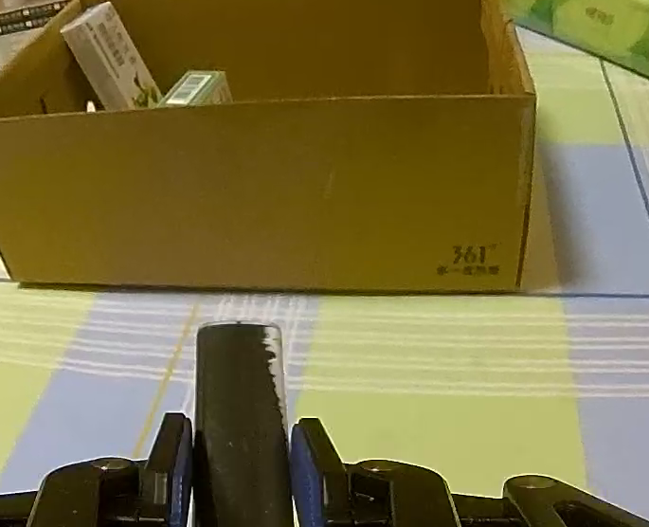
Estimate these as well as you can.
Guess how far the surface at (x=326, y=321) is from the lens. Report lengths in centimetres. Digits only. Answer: 41.0
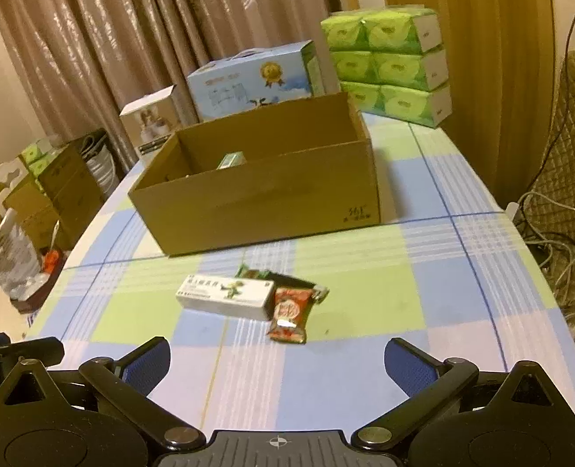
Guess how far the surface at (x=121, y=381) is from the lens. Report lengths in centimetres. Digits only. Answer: 7.0
